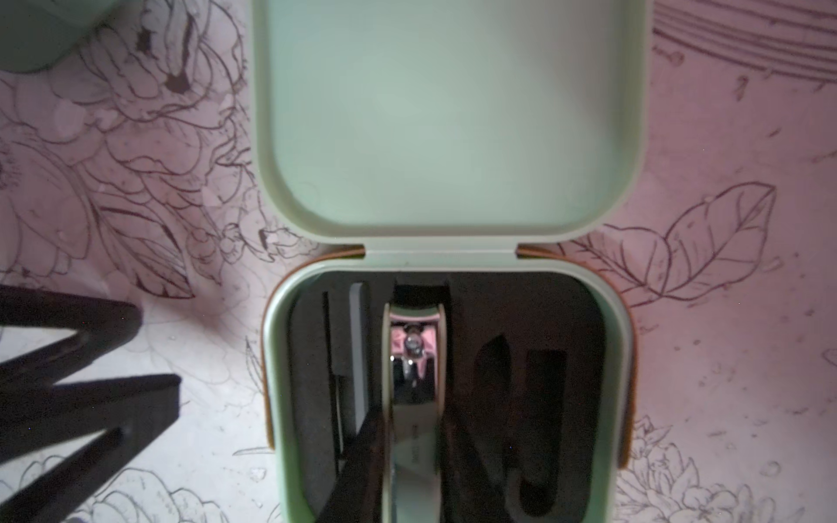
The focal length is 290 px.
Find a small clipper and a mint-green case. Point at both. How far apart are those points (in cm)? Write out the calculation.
Small clipper: at (414, 351), depth ≈ 8.3 cm
Mint-green case: at (449, 122), depth ≈ 8.8 cm
Gap in the image plane ≈ 6.3 cm
Depth gap = 8.8 - 8.3 = 0.5 cm
Distance = sqrt(gap in the image plane^2 + depth gap^2) = sqrt(6.3^2 + 0.5^2) = 6.3 cm
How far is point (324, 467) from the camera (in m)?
0.103
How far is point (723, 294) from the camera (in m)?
0.096
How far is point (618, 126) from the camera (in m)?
0.090
